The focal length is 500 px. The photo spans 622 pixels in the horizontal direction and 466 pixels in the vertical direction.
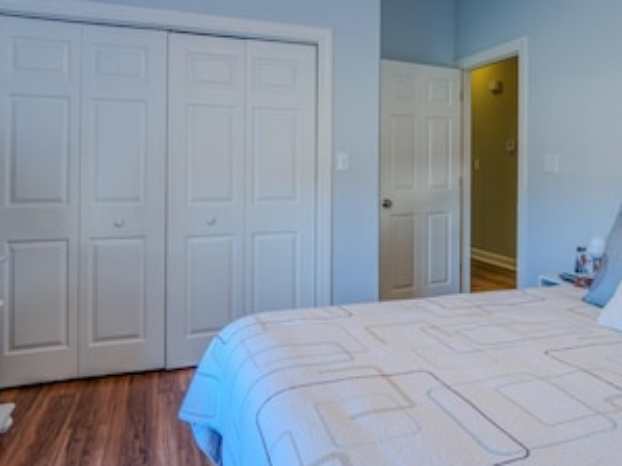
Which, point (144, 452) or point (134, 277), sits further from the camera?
point (134, 277)

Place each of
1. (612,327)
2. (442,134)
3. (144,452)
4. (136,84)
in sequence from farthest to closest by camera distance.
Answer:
(442,134) → (136,84) → (144,452) → (612,327)

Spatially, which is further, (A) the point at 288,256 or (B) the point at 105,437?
(A) the point at 288,256

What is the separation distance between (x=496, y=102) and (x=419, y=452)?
530 centimetres

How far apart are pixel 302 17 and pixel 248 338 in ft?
6.97

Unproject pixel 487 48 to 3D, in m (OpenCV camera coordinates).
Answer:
(1.32, -1.37, 3.43)

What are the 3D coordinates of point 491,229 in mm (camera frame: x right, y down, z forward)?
(2170, -60, 5735)

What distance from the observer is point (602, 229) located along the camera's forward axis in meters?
2.60

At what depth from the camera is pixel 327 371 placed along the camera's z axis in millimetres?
1255

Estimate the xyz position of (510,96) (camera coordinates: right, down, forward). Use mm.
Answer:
(2259, -1538, 5218)

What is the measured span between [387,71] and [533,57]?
104 cm

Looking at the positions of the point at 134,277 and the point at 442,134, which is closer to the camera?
the point at 134,277

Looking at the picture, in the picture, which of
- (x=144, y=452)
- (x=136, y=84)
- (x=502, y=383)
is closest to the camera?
(x=502, y=383)

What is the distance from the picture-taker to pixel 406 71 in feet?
11.9

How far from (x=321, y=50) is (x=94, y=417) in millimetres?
2236

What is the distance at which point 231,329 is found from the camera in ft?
5.42

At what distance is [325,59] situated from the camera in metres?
2.98

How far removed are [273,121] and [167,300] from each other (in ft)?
3.90

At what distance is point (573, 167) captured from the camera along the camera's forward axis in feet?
9.07

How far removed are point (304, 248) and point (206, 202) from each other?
0.65 meters

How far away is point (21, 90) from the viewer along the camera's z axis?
268cm

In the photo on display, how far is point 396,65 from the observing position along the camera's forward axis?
357cm

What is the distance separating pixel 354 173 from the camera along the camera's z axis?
10.4 feet
